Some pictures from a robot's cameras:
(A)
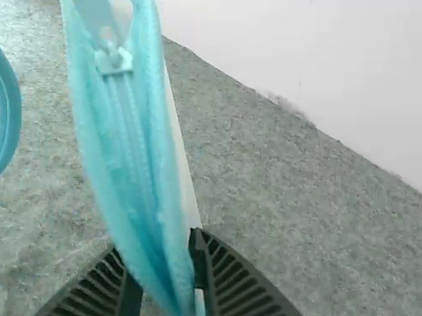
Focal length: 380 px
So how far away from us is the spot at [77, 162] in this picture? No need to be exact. Around 293mm.
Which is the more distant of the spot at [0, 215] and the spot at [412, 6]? The spot at [412, 6].
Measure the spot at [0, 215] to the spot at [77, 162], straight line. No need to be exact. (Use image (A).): Around 67mm.
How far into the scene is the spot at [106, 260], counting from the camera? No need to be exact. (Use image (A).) Around 102mm.
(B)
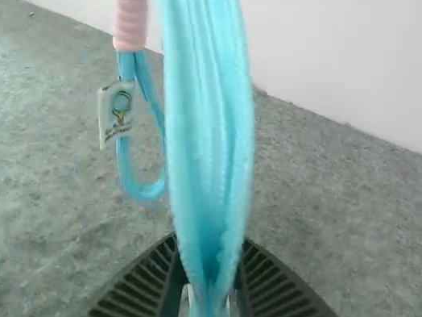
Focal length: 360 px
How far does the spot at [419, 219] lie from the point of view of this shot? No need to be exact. Around 323mm.
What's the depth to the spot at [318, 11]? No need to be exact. Around 394mm.
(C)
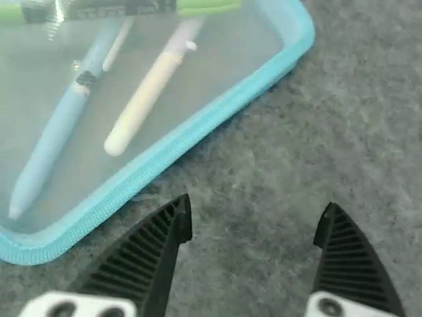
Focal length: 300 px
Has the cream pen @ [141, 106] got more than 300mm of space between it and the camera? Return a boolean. False
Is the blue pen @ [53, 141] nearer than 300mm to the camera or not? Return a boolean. True
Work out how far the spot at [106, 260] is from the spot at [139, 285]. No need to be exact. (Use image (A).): Around 11mm.
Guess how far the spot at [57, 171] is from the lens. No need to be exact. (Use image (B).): Around 324mm.
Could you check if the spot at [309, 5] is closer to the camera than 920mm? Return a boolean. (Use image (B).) True
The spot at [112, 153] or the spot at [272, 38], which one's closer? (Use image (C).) The spot at [112, 153].
